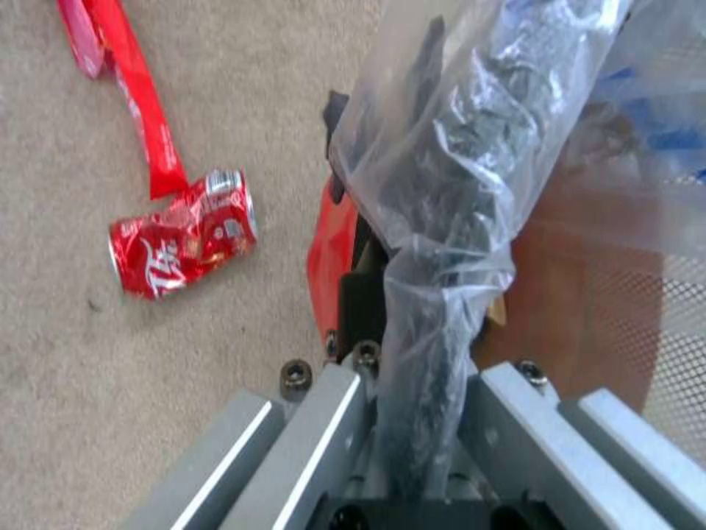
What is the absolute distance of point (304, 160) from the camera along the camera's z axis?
40.1cm

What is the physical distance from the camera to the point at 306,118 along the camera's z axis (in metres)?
0.405

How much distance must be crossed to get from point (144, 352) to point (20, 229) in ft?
0.439

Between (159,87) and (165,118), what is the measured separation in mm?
25

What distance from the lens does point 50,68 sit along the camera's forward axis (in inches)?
13.10

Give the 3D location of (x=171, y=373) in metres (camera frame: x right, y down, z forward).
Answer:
(-0.175, 0.079, 0.348)

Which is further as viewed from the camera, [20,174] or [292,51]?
[292,51]

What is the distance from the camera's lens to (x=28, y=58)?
12.94 inches

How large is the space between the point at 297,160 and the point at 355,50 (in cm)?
12.9

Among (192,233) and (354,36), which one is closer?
(192,233)

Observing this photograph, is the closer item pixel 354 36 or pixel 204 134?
pixel 204 134

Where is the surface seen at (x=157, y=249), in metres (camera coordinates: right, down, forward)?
(-0.173, -0.010, 0.319)

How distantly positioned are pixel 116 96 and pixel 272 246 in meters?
0.184

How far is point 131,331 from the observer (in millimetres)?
340

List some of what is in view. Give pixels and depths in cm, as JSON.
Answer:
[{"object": "can", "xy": [184, 243], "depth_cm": 32.7}, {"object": "red wrapper strip", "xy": [140, 110], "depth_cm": 32.9}]

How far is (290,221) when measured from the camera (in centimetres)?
39.3

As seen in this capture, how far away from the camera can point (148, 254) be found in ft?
1.034

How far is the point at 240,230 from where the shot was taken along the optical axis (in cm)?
34.5
